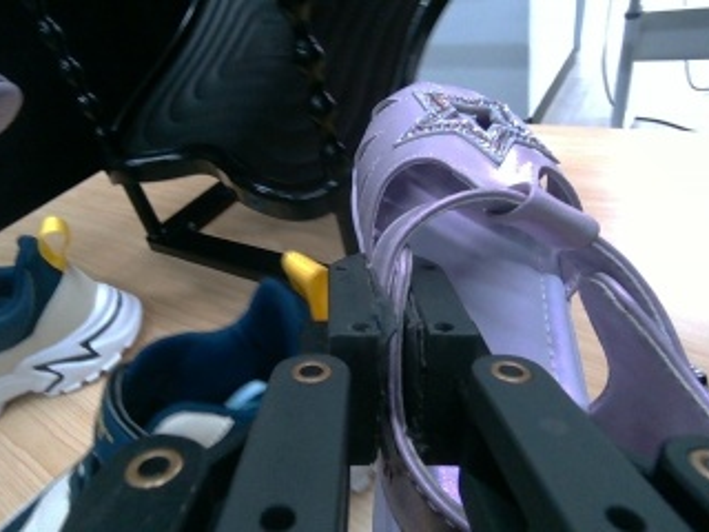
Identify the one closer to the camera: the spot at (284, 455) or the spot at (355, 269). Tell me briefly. The spot at (284, 455) is closer.
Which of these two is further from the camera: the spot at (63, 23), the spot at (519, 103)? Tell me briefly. It's the spot at (519, 103).
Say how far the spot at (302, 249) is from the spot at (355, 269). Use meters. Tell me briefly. approx 0.329 m
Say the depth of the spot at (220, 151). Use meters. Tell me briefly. It's roughly 0.345 m from the lens.
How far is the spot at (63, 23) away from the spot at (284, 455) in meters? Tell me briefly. Around 0.444 m.
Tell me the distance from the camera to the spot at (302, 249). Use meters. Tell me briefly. Depth: 0.427 m.
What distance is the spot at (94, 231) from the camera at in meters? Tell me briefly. The camera is 0.532 m from the spot at (94, 231).
